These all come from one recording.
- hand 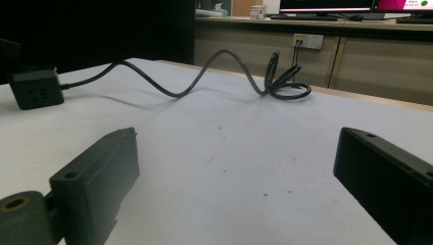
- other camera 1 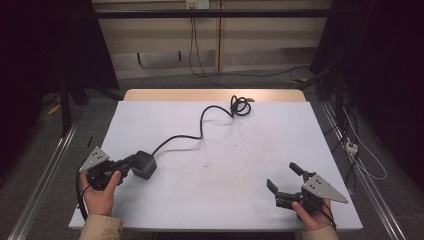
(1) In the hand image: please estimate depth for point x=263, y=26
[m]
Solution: 1.43m
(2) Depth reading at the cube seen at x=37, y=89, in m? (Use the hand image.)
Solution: 0.34m
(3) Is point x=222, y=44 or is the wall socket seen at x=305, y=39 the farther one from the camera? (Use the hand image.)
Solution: point x=222, y=44
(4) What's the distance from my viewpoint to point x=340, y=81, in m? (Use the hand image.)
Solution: 1.31m
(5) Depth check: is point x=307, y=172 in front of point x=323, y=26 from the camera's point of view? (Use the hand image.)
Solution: yes
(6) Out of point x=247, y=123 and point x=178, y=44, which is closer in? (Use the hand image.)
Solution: point x=247, y=123
